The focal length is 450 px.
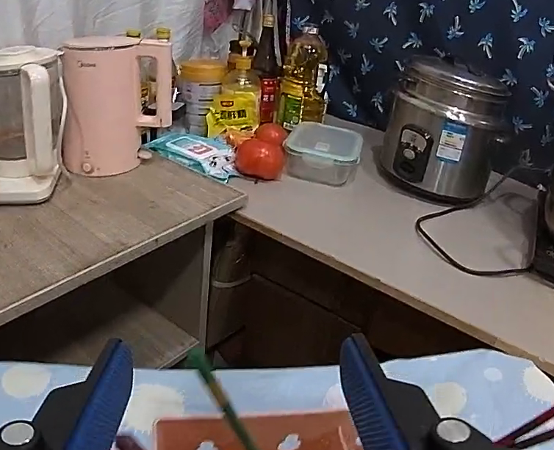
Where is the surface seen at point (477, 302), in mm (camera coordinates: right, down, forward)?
(294, 112, 608)

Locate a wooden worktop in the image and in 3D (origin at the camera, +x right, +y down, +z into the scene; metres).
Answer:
(58,256), at (-0.278, 0.041, 0.529)

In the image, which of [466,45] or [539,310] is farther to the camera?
[466,45]

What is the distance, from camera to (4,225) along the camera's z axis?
1.859 feet

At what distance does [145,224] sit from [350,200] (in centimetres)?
38.9

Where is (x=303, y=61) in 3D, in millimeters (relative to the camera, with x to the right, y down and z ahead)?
(63, -365, 965)

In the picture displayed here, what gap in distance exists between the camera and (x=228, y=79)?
93.1 centimetres

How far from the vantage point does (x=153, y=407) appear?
41.0cm

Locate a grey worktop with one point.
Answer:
(381,234)

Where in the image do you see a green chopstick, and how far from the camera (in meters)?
(245, 436), 0.267 meters

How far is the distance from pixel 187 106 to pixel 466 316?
2.287 ft

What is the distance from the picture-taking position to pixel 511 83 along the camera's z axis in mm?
948

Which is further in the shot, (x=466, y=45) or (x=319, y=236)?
(x=466, y=45)

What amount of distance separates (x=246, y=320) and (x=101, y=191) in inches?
19.05

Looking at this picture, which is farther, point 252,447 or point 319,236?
point 319,236

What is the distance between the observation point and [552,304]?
62.3 cm

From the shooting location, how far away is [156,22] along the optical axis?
36.37 inches

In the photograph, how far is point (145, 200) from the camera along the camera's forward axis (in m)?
0.686

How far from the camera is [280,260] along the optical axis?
0.894 metres

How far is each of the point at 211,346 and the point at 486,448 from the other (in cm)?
98.0
